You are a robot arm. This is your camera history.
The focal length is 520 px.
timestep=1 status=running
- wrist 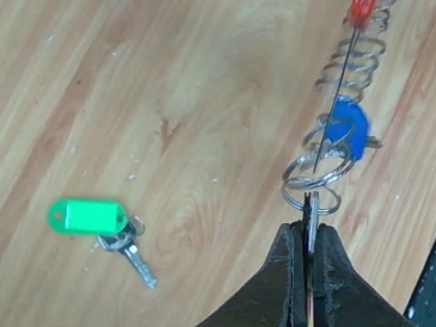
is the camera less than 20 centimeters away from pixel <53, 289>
no
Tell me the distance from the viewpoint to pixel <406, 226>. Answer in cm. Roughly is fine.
about 35 centimeters
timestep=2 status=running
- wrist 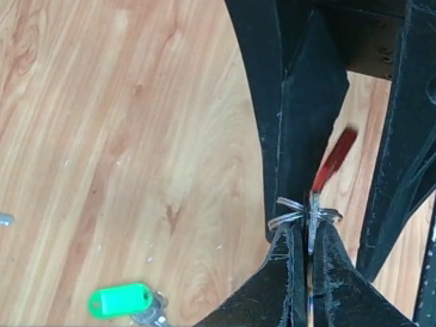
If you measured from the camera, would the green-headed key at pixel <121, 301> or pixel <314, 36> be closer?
pixel <314, 36>
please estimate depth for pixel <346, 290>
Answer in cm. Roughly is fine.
about 9 centimeters
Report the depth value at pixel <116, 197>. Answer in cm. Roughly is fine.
about 43 centimeters
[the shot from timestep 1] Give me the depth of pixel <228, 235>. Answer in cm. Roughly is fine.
about 35 centimeters
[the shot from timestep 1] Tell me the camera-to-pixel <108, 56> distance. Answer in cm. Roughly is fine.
about 36 centimeters
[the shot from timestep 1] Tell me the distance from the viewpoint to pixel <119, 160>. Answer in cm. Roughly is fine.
about 36 centimeters
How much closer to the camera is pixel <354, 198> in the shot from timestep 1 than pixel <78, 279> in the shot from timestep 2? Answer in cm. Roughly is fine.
6 centimeters
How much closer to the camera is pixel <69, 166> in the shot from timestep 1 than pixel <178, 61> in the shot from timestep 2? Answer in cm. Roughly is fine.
10 centimeters
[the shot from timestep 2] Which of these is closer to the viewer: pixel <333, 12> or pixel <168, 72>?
pixel <333, 12>
